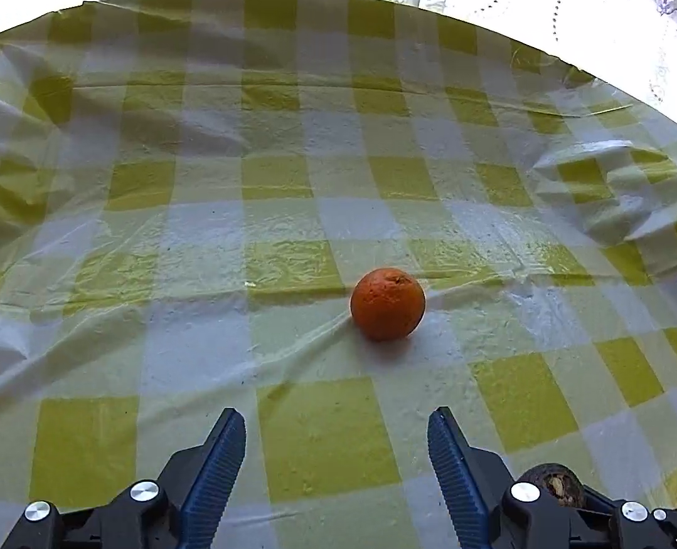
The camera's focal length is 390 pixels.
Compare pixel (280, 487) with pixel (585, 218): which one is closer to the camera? pixel (280, 487)
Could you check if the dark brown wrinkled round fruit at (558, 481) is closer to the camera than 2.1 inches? no
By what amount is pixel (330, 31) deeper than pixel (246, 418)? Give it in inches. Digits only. 8.1
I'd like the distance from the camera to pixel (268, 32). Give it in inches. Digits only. 13.7
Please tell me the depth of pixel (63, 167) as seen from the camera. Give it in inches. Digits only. 10.5
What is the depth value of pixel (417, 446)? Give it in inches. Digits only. 6.3
